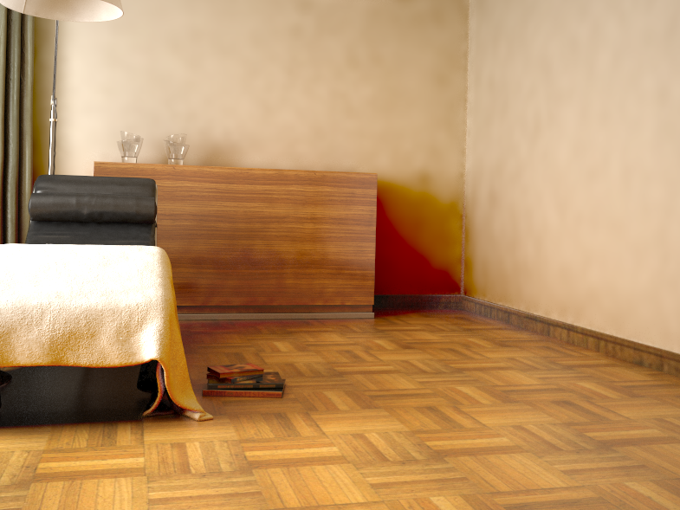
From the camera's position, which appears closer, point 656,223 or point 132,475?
point 132,475

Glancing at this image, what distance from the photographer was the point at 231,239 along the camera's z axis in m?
4.50

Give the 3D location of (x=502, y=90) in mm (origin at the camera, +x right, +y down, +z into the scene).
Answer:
(1037, -1046, 4795)

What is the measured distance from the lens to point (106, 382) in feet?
9.48

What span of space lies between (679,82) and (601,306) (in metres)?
1.16

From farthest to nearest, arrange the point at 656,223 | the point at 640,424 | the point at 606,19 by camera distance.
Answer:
the point at 606,19
the point at 656,223
the point at 640,424

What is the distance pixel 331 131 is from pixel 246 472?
3.39m

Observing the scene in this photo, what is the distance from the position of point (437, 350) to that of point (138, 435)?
183cm

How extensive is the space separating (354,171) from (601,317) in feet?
6.50

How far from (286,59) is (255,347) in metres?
2.15

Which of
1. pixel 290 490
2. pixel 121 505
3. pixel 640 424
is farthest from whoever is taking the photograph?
pixel 640 424

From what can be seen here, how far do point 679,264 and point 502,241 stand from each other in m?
1.61

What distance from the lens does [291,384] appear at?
2945mm

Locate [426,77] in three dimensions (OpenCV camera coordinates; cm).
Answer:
(60, -123, 522)

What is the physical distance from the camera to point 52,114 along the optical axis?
3943mm

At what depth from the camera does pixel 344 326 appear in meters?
4.40

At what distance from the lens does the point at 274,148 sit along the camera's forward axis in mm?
4976

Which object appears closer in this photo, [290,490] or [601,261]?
[290,490]

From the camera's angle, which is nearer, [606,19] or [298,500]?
[298,500]

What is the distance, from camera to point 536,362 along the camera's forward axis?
138 inches

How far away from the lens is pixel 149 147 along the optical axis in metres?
4.77

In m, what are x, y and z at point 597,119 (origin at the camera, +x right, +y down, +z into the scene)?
(1.30, -0.68, 3.81)

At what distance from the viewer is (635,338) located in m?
3.55
